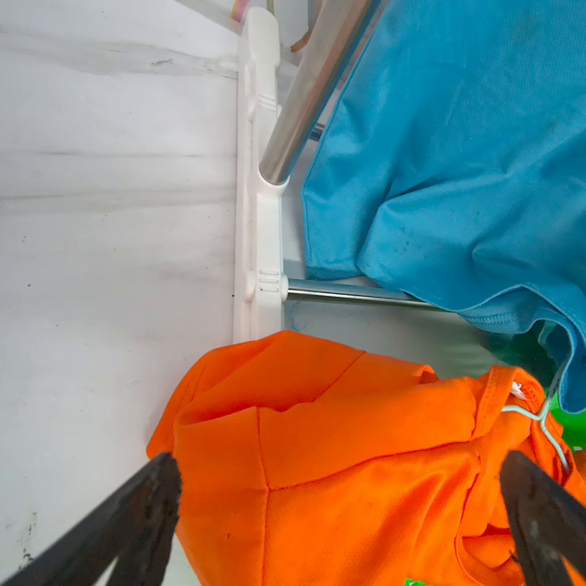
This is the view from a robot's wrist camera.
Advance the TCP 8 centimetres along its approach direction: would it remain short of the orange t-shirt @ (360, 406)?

Nope

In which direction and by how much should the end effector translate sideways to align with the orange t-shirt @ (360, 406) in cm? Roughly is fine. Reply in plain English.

To be in line with the orange t-shirt @ (360, 406), the fingertips should slide 1 centimetre right.

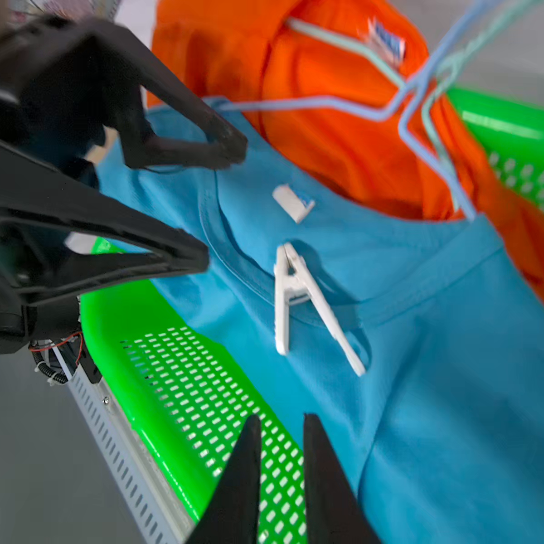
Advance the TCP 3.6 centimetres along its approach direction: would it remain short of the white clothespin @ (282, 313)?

Yep

